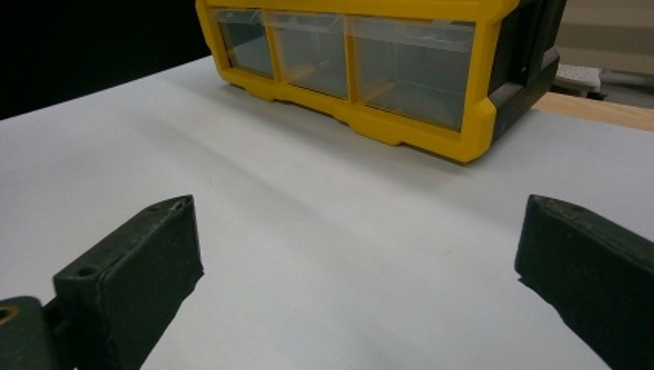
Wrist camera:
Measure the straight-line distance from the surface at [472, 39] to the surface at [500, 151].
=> My estimate is 10.7 centimeters.
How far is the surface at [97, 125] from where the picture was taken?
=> It's about 43.0 centimeters away.
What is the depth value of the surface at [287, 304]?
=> About 18.6 centimeters from the camera.
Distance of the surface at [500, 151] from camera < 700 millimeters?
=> Yep.
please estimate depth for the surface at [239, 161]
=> It's roughly 31.8 centimeters from the lens.
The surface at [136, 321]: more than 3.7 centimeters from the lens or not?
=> Yep.
